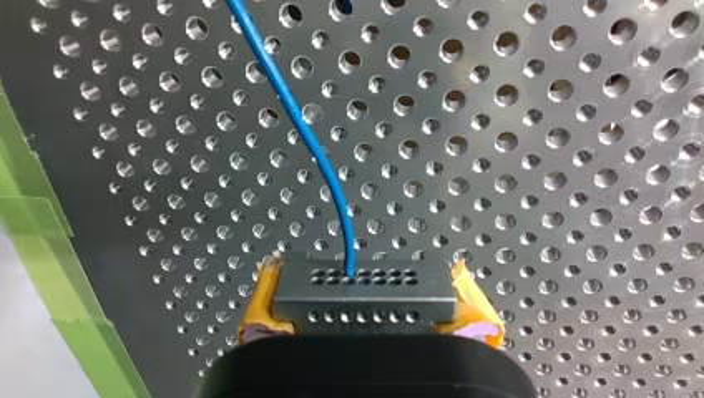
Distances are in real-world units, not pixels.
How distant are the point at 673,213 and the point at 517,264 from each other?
69 millimetres

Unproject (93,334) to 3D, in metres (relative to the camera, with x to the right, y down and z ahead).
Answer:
(-0.168, 0.078, 0.324)

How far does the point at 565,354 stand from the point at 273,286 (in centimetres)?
21.2

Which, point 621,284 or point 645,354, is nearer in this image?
point 621,284

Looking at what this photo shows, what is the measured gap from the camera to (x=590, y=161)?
0.684ft

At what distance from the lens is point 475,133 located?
209 mm

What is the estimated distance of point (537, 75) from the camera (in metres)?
0.193

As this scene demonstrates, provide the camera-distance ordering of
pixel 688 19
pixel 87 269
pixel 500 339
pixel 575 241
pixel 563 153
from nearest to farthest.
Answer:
pixel 500 339 < pixel 688 19 < pixel 563 153 < pixel 575 241 < pixel 87 269

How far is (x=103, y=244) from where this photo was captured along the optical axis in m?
0.278

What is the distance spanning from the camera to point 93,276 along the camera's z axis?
0.964 feet

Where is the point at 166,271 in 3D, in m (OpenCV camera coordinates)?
(-0.106, 0.033, 0.283)

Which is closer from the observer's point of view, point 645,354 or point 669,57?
point 669,57

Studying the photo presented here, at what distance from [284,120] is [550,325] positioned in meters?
0.171

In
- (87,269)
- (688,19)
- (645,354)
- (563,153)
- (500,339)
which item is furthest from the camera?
(87,269)

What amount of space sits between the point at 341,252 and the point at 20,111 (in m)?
0.168

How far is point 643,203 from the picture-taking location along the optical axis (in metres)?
0.215

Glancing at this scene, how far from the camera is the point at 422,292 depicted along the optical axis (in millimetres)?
114

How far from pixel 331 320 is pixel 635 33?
15.3cm

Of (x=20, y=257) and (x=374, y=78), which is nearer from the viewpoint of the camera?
(x=374, y=78)

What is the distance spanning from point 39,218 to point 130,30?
13.0cm

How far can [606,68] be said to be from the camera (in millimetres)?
188

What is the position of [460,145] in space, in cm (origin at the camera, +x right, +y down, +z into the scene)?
(4.6, -2.9, 21.6)

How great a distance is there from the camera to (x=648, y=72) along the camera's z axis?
0.186 meters
